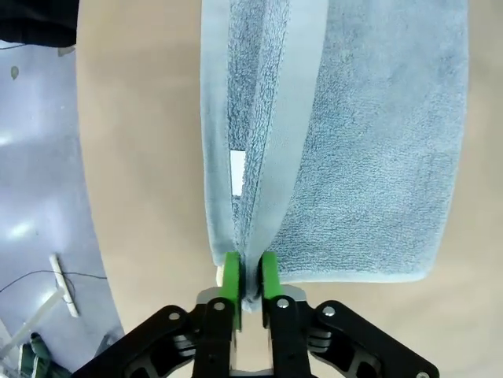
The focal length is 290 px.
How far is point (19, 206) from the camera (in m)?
1.401
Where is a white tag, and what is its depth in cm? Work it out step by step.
Pixel: (236, 159)
Edge pixels: (238, 150), (238, 195)
Span in pixels = 195 - 150 = 45 px
Physical span ≈ 3.1 cm
Depth = focal length × physical span / span in pixels = 290 × 3.1 / 45 = 20.0 cm
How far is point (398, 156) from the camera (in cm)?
16.6
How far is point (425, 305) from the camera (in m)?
0.205
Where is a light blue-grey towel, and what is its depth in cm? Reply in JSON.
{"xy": [339, 94], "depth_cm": 15.8}
